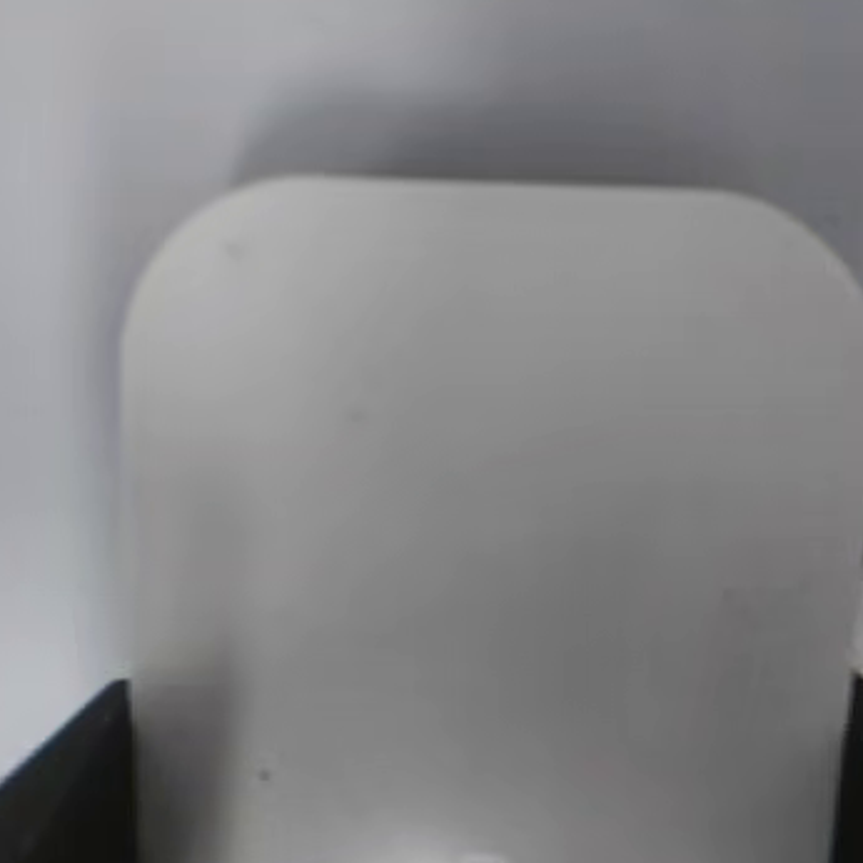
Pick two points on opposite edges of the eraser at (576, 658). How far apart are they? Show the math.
True span ≈ 5.9 cm
Endpoints: (133, 658), (844, 658)
Span in the image = 844 − 133 = 711 px
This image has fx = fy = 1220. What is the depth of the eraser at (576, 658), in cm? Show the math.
Distance from the camera = focal length × true span / span in the image = 1220 × 5.9 / 711 = 10.1 cm
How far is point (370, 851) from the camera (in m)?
0.103
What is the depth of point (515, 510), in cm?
9.8
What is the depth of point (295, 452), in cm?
9.7
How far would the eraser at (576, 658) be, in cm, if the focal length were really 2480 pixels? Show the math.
Distance from the camera = focal length × true span / span in the image = 2480 × 5.9 / 711 = 20.6 cm
